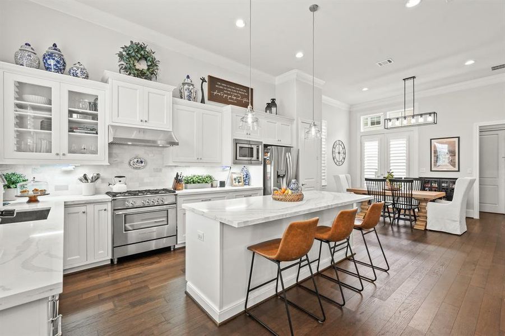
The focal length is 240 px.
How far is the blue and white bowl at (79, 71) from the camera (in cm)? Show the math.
Opposite edges: (68, 73), (88, 73)
Actual span ≈ 26.6 cm
Apparent span = 88 - 68 = 20 px
Distance from the camera = focal length × actual span / apparent span = 240 × 26.6 / 20 = 319.2 cm
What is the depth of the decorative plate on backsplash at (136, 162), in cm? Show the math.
Opposite edges: (128, 163), (147, 163)
Actual span ≈ 30.4 cm
Apparent span = 147 - 128 = 19 px
Distance from the camera = focal length × actual span / apparent span = 240 × 30.4 / 19 = 384.0 cm
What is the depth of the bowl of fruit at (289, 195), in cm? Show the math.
Opposite edges: (271, 195), (303, 195)
Actual span ≈ 37.1 cm
Apparent span = 303 - 271 = 32 px
Distance from the camera = focal length × actual span / apparent span = 240 × 37.1 / 32 = 278.2 cm
